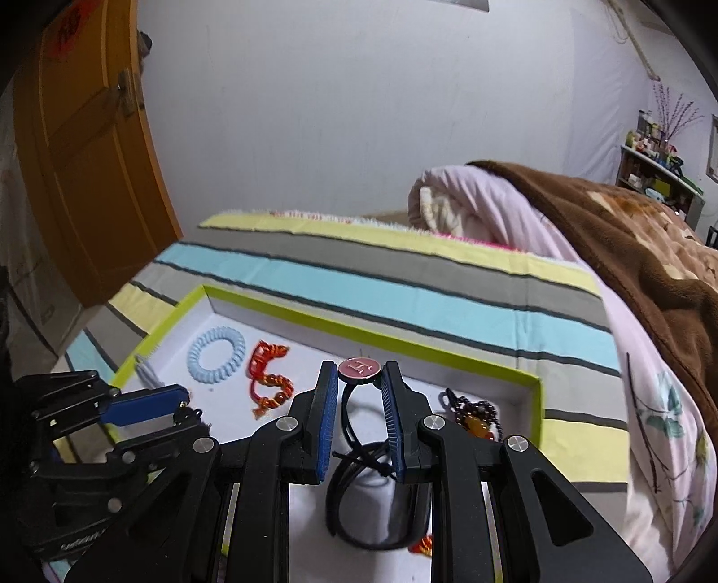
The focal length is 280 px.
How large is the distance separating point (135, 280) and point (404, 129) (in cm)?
115.7

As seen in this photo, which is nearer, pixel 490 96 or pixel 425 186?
pixel 425 186

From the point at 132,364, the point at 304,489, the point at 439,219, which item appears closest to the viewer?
the point at 304,489

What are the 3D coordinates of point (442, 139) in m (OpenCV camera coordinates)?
(0.395, -0.748, 1.073)

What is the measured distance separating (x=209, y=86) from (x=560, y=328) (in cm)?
135.4

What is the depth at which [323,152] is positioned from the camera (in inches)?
42.19

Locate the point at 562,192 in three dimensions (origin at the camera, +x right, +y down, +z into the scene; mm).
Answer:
(421, -223, 419)

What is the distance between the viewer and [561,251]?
13.03 inches

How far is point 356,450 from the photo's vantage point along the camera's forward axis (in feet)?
0.428

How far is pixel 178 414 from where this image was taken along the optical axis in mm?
129

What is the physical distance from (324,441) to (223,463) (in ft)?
0.104

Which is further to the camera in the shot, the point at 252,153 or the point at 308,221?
the point at 252,153

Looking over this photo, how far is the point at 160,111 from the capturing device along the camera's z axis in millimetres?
780

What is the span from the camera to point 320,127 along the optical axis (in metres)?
0.991

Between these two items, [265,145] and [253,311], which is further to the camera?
[265,145]

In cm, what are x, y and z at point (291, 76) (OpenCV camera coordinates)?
(-26.3, -90.8, 81.4)

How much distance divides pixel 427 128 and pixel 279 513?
1327 millimetres

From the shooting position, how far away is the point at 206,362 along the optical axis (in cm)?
19.9

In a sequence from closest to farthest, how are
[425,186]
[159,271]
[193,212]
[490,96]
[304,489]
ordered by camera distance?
[304,489] → [159,271] → [425,186] → [490,96] → [193,212]

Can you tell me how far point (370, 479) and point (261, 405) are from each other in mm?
86

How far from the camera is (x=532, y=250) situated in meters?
0.353

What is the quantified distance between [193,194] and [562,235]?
1.426 meters

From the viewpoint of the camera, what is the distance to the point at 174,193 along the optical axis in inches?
42.56
